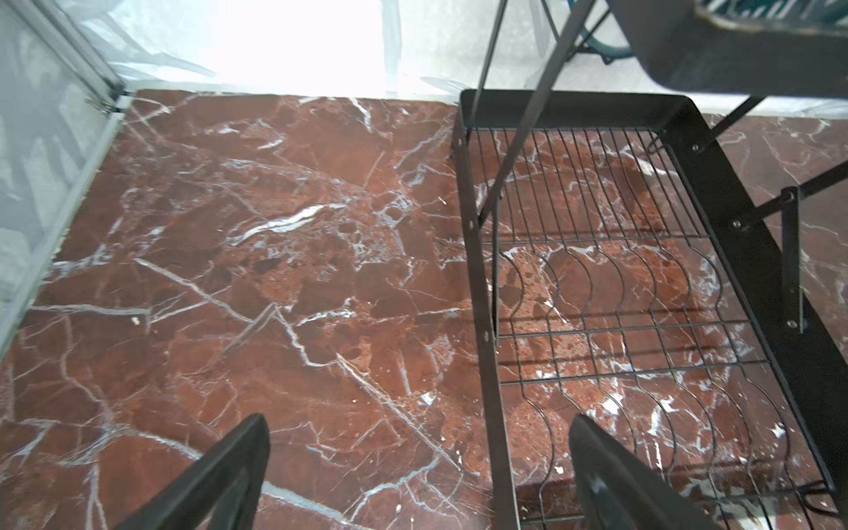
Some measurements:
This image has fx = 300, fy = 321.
Please report the left/right offset of the dish rack located at x=649, y=328 from the gripper. No need to be exact.
9in to the right
how far till the fingertips are even with the dish rack located at x=649, y=328
No need to be exact.
About 7in
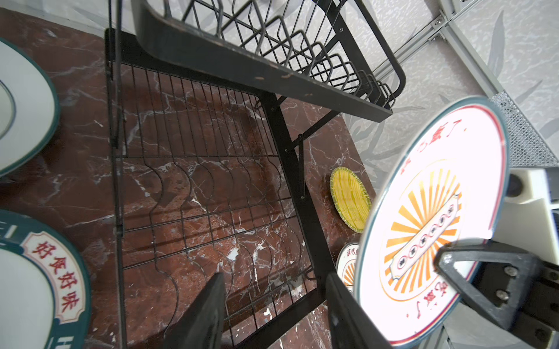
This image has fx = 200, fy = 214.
Please report the left/right offset of the dish rack located at x=214, y=207 from the gripper. No need to be exact.
4in to the left
how far till the fingertips are even with the dish rack located at x=214, y=207
No need to be exact.
About 8in
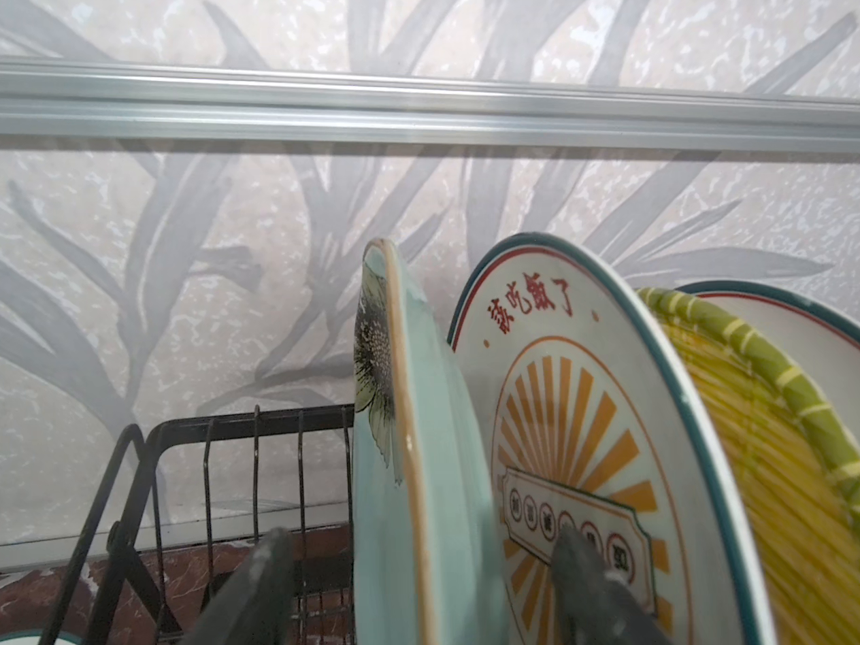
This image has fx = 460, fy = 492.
Please report the left/right offset of the teal-rimmed white plate located at x=604, y=449 from the gripper. No need to be exact.
2in to the right
how far till the fingertips are even with the teal-rimmed white plate located at x=604, y=449
No need to be exact.
About 2in
